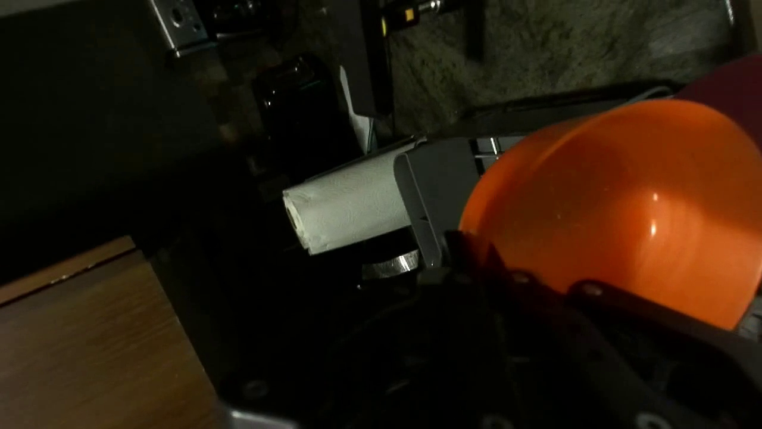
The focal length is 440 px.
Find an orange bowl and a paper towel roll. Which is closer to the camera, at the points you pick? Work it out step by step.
Orange bowl: pixel (620, 204), depth ≈ 19.5 cm
Paper towel roll: pixel (345, 206), depth ≈ 76.2 cm
Comparison: 19.5 < 76.2
Closer: orange bowl
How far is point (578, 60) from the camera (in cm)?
46.7
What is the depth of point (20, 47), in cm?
132.5
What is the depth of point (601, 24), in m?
0.425
